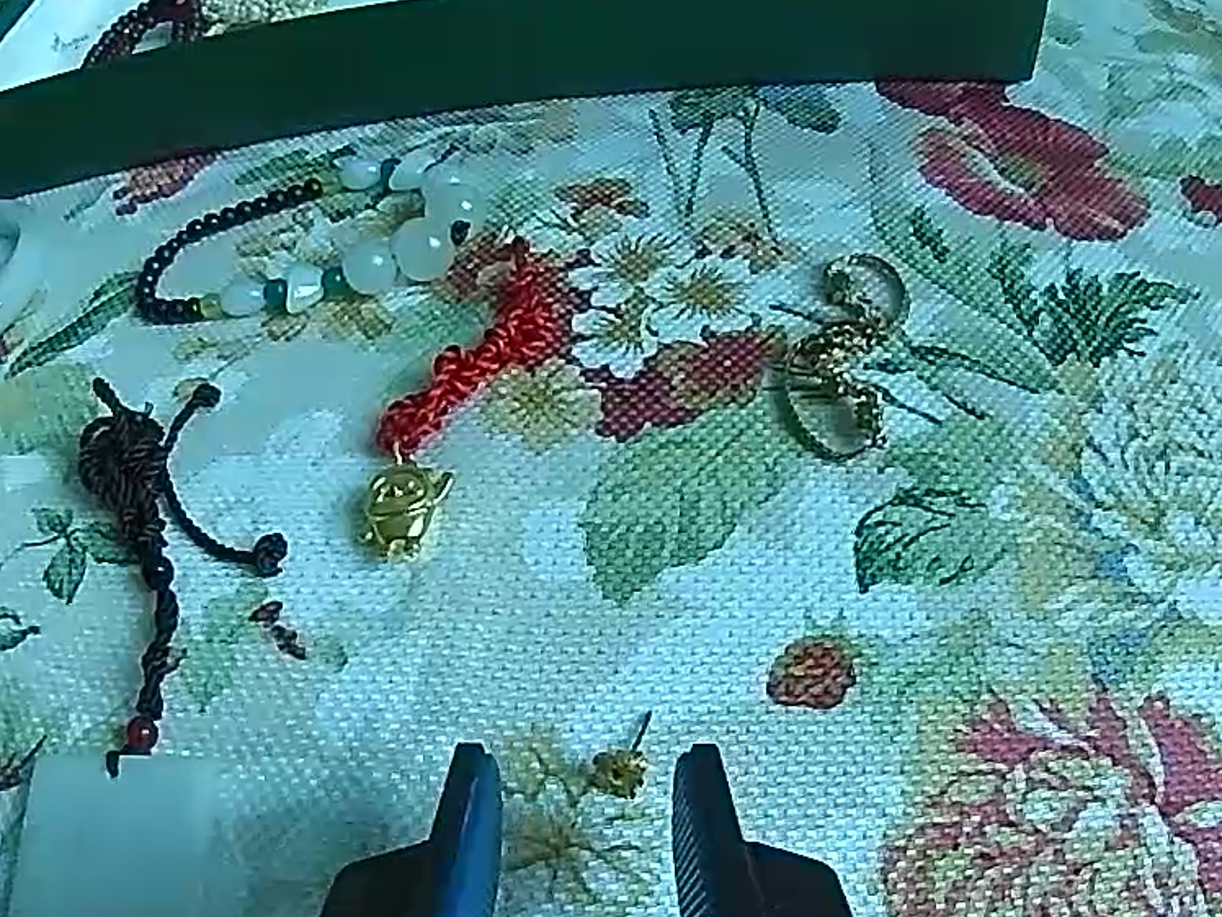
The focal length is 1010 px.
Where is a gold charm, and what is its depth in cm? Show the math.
Pixel: (402, 502)
Opposite edges: (375, 553), (419, 465)
Size in the image = sqrt((419 - 375)**2 + (553 - 465)**2) = 98 px
True size ~ 1.7 cm
Depth = focal length * true size / size in the image = 1010 * 1.7 / 98 = 17.5 cm
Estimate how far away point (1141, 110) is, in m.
0.25
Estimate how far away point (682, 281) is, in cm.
21.0
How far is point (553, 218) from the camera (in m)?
0.23
